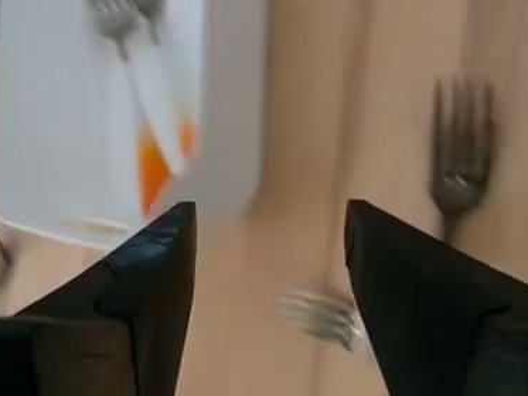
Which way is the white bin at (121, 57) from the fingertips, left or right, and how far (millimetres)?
Roughly 78 mm to the left for the white bin at (121, 57).

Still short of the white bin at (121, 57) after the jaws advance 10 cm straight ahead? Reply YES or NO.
YES.

